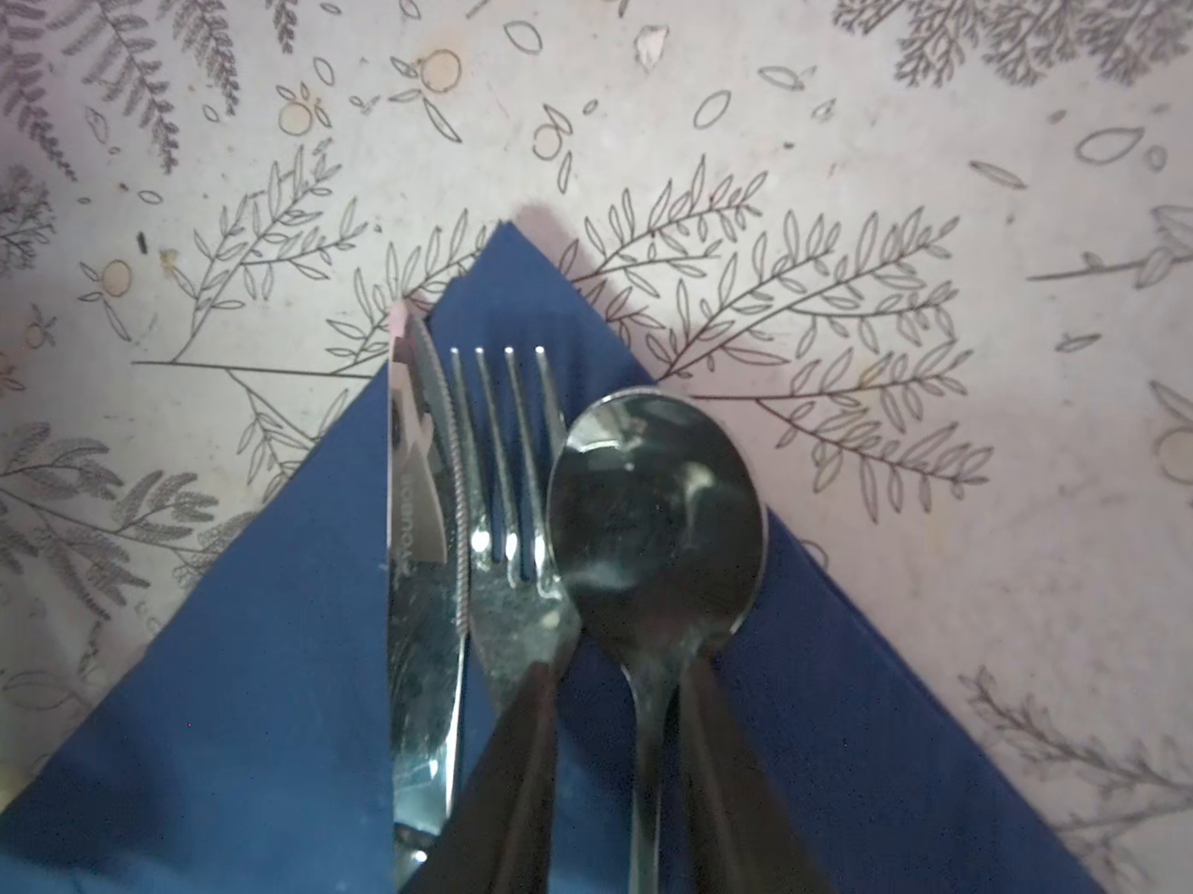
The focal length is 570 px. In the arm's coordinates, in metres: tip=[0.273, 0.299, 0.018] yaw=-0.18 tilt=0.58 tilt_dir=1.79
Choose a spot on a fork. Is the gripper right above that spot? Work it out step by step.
Fork: pixel (521, 613)
Where the gripper would land: (615, 690)
Error right in the picture ≈ -0.017 m
Error up in the picture ≈ 0.011 m
Picture right, in the arm's axes = (cos(yaw), sin(yaw)) = (cos(-0.18), sin(-0.18)) = (0.984, -0.179)
Picture up, in the arm's axes = (-sin(yaw), cos(yaw)) = (0.179, 0.984)
Move = error right × picture right + error up × picture up = -0.017 × (0.984, -0.179) + 0.011 × (0.179, 0.984) = (-0.015, 0.014) m
Target = tip + move = (0.273, 0.299) + (-0.015, 0.014) = (0.258, 0.313) m
Length of the move = √((-0.015)² + 0.014²) = 0.021 m
Lined up (within 0.02 m)? 0.021 ≥ 0.02, so no
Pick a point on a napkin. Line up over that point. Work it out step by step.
Napkin: pixel (215, 782)
Where the gripper would land: (615, 690)
Error right in the picture ≈ -0.085 m
Error up in the picture ≈ -0.027 m
Picture right, in the arm's axes = (cos(yaw), sin(yaw)) = (cos(-0.18), sin(-0.18)) = (0.984, -0.179)
Picture up, in the arm's axes = (-sin(yaw), cos(yaw)) = (0.179, 0.984)
Move = error right × picture right + error up × picture up = -0.085 × (0.984, -0.179) + (-0.027) × (0.179, 0.984) = (-0.088, -0.011) m
Target = tip + move = (0.273, 0.299) + (-0.088, -0.011) = (0.185, 0.288) m
Length of the move = √((-0.088)² + (-0.011)²) = 0.089 m
Lined up before moving (within 0.02 m)? 0.089 ≥ 0.02, so no
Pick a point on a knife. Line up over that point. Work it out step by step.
Knife: pixel (425, 443)
Where the gripper would land: (615, 690)
Error right in the picture ≈ -0.036 m
Error up in the picture ≈ 0.039 m
Picture right, in the arm's axes = (cos(yaw), sin(yaw)) = (cos(-0.18), sin(-0.18)) = (0.984, -0.179)
Picture up, in the arm's axes = (-sin(yaw), cos(yaw)) = (0.179, 0.984)
Move = error right × picture right + error up × picture up = -0.036 × (0.984, -0.179) + 0.039 × (0.179, 0.984) = (-0.028, 0.045) m
Target = tip + move = (0.273, 0.299) + (-0.028, 0.045) = (0.245, 0.344) m
Length of the move = √((-0.028)² + 0.045²) = 0.053 m
Lined up before moving (within 0.02 m)? 0.053 ≥ 0.02, so no
